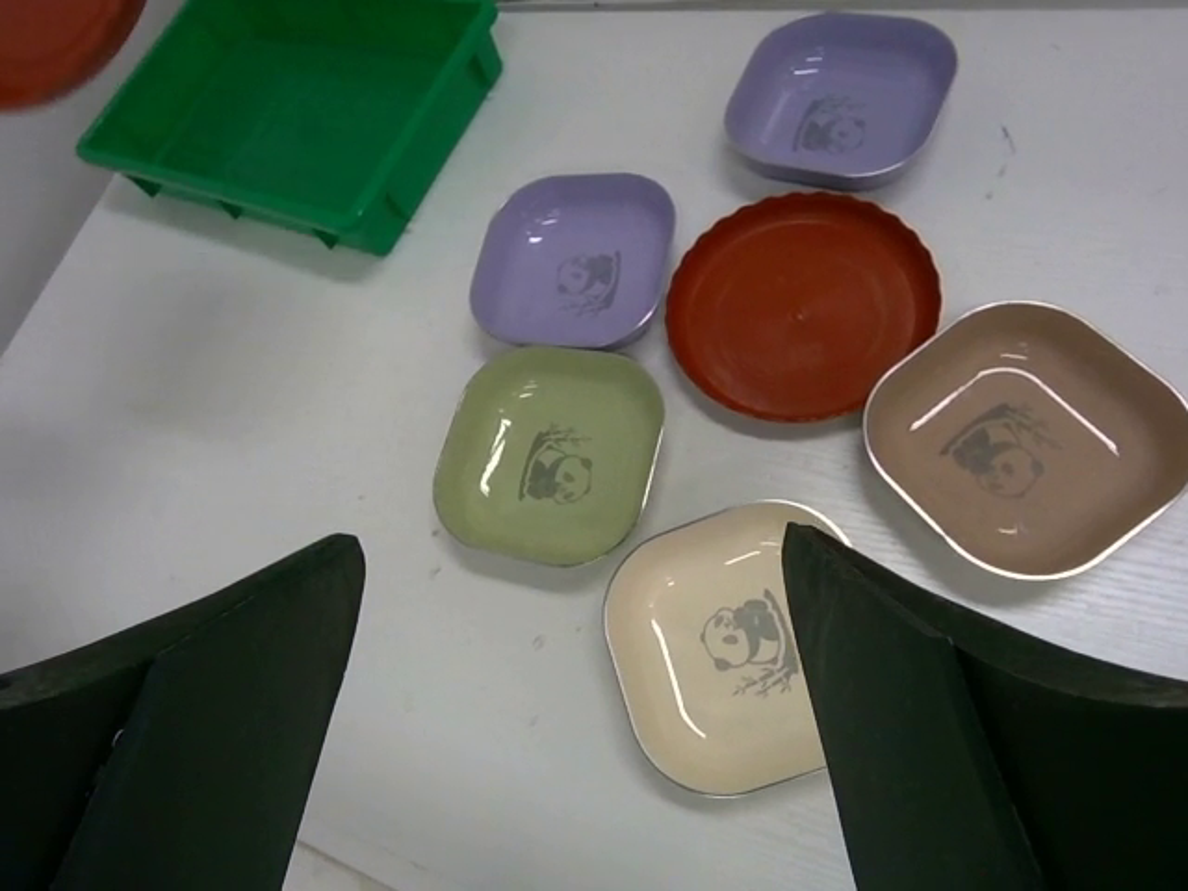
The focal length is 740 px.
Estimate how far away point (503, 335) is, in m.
0.538
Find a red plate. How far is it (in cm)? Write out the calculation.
Pixel: (806, 292)
Endpoints: (709, 395), (886, 214)
Size in pixels = √((886 − 709)² + (395 − 214)²) = 253 px
Actual size ≈ 16.8 cm
Distance = focal length × actual size / size in pixels = 740 × 16.8 / 253 = 49.1 cm
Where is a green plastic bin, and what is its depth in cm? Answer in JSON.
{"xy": [307, 116], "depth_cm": 70.7}
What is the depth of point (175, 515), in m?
0.572
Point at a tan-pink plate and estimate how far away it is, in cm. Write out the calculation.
Pixel: (1025, 435)
Endpoints: (934, 338), (1131, 535)
Size in pixels = √((1131 − 934)² + (535 − 338)²) = 279 px
Actual size ≈ 14.3 cm
Distance = focal length × actual size / size in pixels = 740 × 14.3 / 279 = 37.9 cm
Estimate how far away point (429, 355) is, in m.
0.561
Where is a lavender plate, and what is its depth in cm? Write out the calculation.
Pixel: (570, 270)
Endpoints: (482, 254), (667, 264)
Size in pixels = √((667 − 482)² + (264 − 254)²) = 185 px
Actual size ≈ 13.9 cm
Distance = focal length × actual size / size in pixels = 740 × 13.9 / 185 = 55.6 cm
